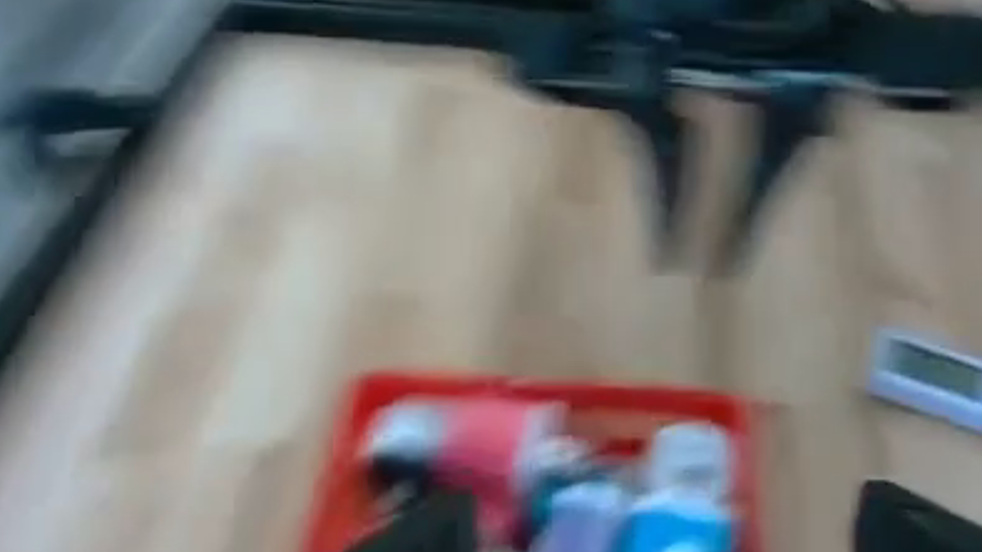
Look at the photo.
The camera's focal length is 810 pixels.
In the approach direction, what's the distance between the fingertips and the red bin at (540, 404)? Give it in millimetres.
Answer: ~185 mm
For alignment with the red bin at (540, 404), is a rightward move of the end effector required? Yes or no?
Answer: No
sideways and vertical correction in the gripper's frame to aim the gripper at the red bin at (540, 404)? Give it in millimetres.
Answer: 33 mm to the left, 60 mm down
